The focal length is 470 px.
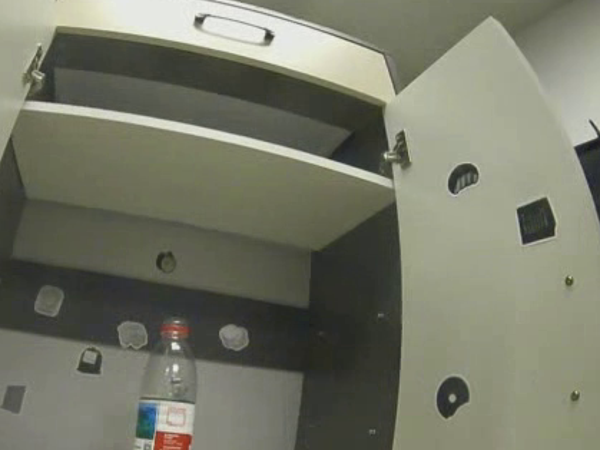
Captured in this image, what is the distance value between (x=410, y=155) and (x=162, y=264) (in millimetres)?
400

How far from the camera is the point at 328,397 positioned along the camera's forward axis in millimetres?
608

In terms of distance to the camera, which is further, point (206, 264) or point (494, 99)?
point (206, 264)

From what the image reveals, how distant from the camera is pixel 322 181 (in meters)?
0.58

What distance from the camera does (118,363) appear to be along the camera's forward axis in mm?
573

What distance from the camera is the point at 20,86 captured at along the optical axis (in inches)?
15.98

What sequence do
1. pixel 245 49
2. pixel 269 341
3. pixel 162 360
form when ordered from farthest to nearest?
pixel 269 341, pixel 245 49, pixel 162 360

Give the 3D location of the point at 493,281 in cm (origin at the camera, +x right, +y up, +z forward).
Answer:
(18.4, -4.7, 40.1)

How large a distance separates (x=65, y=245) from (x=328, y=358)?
43.5cm

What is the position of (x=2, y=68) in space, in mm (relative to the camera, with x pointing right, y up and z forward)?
(-248, 181, 335)

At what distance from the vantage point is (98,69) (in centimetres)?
56.9

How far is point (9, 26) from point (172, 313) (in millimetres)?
490

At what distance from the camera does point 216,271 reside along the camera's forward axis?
0.70 metres

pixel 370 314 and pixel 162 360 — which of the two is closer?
pixel 162 360

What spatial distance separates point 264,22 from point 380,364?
537 millimetres

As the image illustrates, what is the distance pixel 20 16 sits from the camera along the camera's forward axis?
350mm

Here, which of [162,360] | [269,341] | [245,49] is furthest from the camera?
[269,341]

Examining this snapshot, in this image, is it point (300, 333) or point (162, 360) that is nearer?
point (162, 360)

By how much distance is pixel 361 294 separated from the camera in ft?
2.04

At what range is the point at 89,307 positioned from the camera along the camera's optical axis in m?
0.59

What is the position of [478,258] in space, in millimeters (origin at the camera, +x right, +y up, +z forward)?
(177, -27, 427)

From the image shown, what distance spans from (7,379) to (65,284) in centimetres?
17.8

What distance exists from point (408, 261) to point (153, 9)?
0.48 meters
